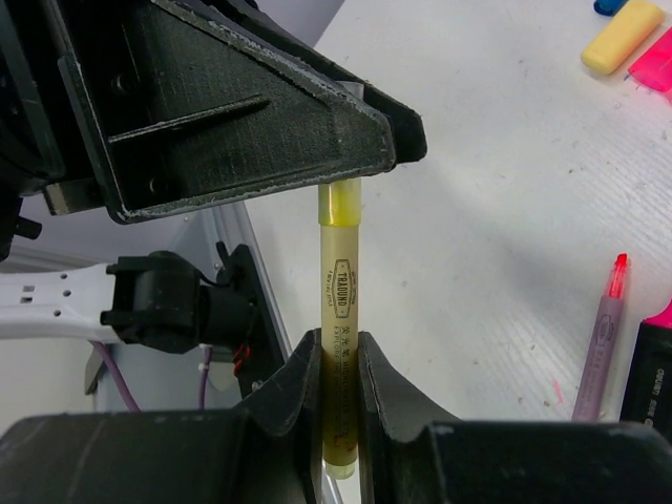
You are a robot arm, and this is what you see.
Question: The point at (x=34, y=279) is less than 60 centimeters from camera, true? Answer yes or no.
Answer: yes

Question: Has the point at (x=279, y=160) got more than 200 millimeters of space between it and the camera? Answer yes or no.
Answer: no

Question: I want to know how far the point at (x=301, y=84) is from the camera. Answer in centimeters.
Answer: about 10.4 centimeters

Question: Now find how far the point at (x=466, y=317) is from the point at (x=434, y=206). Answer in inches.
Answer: about 3.7 inches

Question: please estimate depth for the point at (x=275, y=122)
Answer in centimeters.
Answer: about 11.0 centimeters

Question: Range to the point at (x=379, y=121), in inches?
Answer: about 4.0 inches

